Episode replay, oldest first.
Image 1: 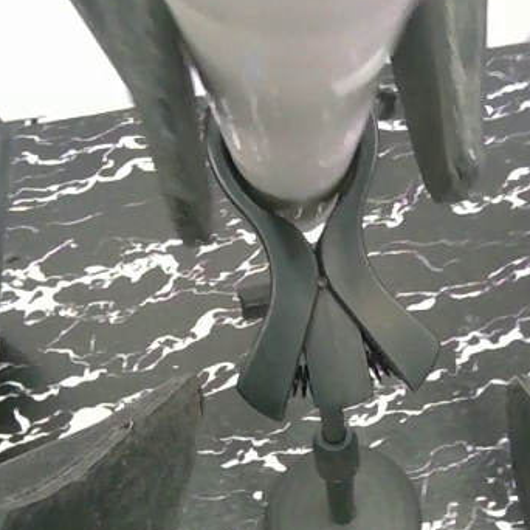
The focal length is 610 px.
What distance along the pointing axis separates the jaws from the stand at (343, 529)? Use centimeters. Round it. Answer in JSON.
{"estimate_cm": 8}

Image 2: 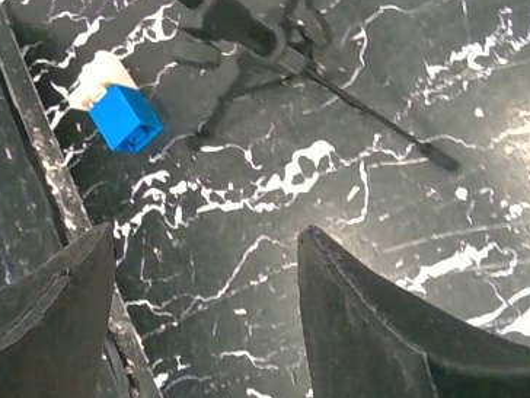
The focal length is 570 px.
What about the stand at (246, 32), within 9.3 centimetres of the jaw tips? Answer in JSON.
{"estimate": false}

